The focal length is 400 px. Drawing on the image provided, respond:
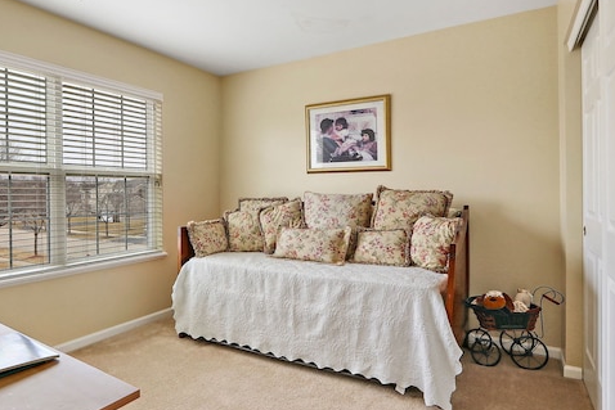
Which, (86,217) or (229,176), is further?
(229,176)

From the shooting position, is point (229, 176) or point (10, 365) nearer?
point (10, 365)

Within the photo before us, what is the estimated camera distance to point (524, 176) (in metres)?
3.03

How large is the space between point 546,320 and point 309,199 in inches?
77.3

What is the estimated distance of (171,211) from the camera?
379 cm

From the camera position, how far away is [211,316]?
10.1 ft

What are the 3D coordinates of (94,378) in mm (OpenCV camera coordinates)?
(-570, 461, 1056)

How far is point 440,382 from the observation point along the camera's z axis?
7.46 feet

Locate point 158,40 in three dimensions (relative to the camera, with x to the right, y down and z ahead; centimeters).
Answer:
(-128, -142, 325)

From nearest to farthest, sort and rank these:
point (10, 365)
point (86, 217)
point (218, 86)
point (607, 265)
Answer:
point (10, 365)
point (607, 265)
point (86, 217)
point (218, 86)

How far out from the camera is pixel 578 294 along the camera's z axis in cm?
254

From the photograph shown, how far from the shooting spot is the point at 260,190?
416 centimetres

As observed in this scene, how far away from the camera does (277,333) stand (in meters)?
2.83

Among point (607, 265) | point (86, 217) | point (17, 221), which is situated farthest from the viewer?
point (86, 217)

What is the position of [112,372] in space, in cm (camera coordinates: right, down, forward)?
(-130, 110, 263)

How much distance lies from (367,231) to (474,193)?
0.90m

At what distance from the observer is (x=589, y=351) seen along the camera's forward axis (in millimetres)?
2361

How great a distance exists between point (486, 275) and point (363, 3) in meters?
2.23

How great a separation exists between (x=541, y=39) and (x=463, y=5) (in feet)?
2.02

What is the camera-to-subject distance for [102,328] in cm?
317

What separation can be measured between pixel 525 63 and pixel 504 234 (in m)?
1.27

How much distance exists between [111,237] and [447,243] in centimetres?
266

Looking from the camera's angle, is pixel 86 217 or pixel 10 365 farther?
pixel 86 217
